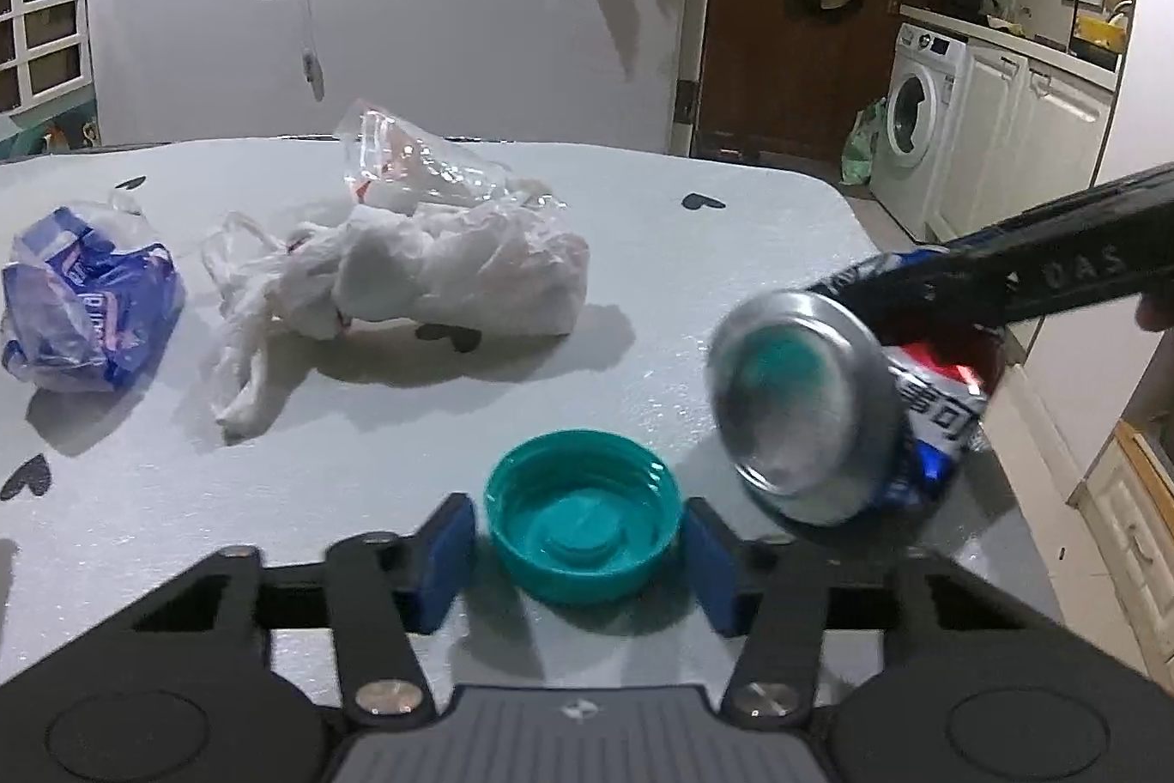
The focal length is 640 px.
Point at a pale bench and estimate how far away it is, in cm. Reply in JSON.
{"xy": [649, 251], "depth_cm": 31.1}
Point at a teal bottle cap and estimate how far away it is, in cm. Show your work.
Location: (584, 515)
Edges: (570, 430), (603, 605)
Size in pixels = sqrt((603 - 570)**2 + (605 - 430)**2) = 178 px
Actual size ~ 4.5 cm
Distance from the camera = focal length * actual size / size in pixels = 640 * 4.5 / 178 = 16.2 cm
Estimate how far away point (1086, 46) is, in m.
1.090
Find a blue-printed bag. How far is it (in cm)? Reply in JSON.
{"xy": [91, 303], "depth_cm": 20.5}
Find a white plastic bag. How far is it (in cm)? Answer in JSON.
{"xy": [417, 277], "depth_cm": 21.4}
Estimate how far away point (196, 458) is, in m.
0.182
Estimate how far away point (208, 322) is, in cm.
24.5
